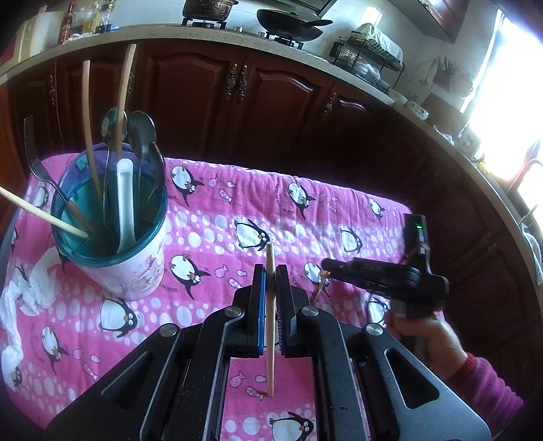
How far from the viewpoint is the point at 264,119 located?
2.672ft

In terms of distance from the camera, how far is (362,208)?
0.40 m

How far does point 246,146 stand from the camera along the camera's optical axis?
2.957 feet

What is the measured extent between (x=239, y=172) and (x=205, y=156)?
2.142 ft

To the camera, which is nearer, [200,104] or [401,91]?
[200,104]

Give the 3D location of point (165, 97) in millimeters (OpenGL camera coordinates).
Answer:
(-392, 473, -621)

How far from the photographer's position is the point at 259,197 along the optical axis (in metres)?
0.33

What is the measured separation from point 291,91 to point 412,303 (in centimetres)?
83.7

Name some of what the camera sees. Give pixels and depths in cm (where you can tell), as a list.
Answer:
- floral utensil holder (112,237): 15.6 cm
- wooden chopstick (270,319)

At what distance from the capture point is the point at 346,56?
3.174ft

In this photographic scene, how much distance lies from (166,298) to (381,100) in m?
1.14

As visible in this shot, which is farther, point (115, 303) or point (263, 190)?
point (263, 190)

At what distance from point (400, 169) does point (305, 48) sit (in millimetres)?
961

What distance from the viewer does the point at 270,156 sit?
0.98 m

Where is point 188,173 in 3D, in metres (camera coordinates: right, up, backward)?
(-0.121, 0.074, -0.296)

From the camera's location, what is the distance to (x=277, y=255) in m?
0.31

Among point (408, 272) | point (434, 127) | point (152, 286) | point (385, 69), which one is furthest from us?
point (385, 69)

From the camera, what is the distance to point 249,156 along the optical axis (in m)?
0.95
